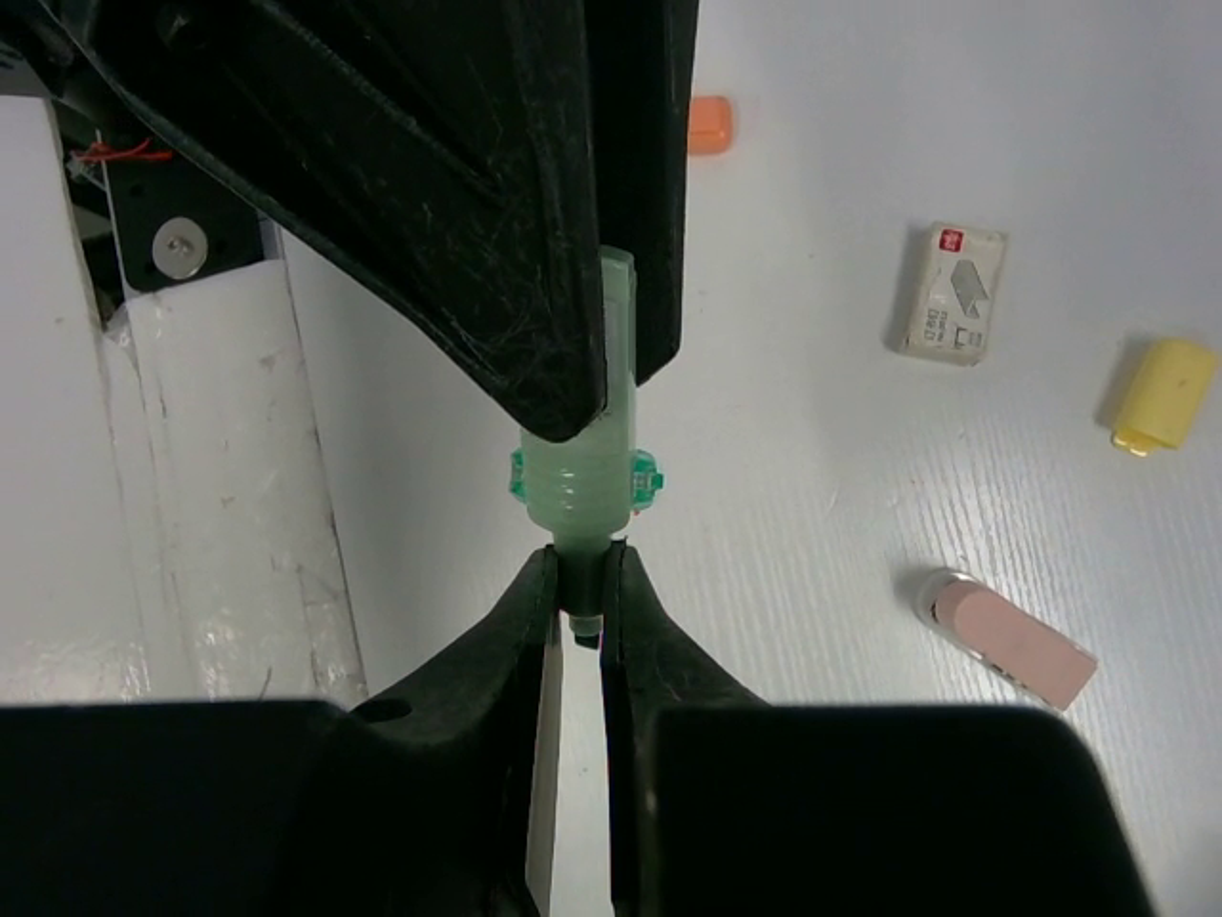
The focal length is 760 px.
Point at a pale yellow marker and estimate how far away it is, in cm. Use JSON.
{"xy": [1173, 381], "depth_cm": 28.2}
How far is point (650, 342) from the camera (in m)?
0.13
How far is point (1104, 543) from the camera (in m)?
0.30
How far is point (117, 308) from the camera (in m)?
0.38
